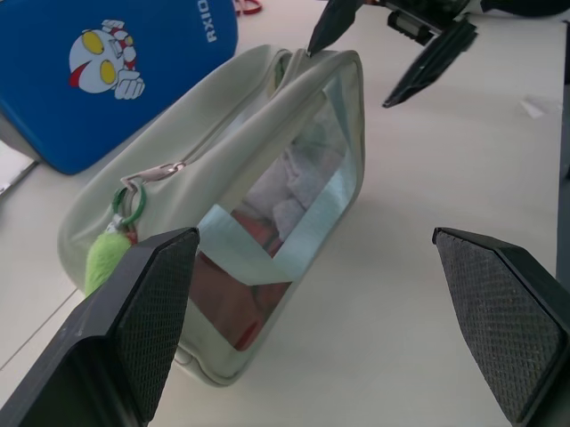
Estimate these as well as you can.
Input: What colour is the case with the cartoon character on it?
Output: Blue
Input: Please tell me the depth of the keychain at pixel (108, 257) as seen from the camera. [centimeters]
Output: 16.1 cm
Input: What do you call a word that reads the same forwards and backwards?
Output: A palindrome
Input: The spot at pixel (36, 157) or the spot at pixel (122, 189): which one is nearer the camera?
Output: the spot at pixel (122, 189)
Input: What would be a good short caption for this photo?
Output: Gripper reaching for a zippered pouch
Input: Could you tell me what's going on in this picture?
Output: A robot gripper is positioned around a pale zippered pouch with clear window panels on a white table, with a blue case decorated with a cartoon character behind it.
Input: Which one is farther, camera-wise: the spot at pixel (187, 170) or the spot at pixel (75, 21)?
Output: the spot at pixel (75, 21)
